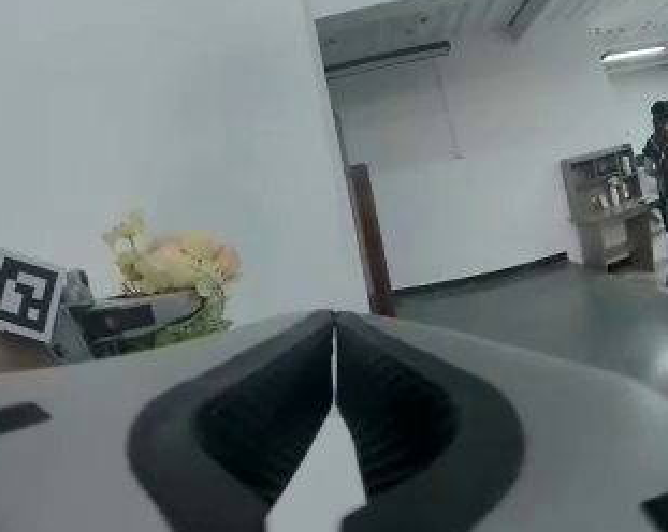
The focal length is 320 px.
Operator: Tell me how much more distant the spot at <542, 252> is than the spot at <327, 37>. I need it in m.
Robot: About 0.73 m
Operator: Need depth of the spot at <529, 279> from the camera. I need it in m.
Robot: About 2.98 m
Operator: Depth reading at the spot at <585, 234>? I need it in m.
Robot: About 2.88 m
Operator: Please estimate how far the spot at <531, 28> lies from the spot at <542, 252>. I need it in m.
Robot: About 2.34 m
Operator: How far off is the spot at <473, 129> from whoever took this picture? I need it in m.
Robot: About 2.94 m
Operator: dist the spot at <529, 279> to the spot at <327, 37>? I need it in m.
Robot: About 3.02 m
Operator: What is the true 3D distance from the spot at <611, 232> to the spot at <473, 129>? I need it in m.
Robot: About 1.83 m
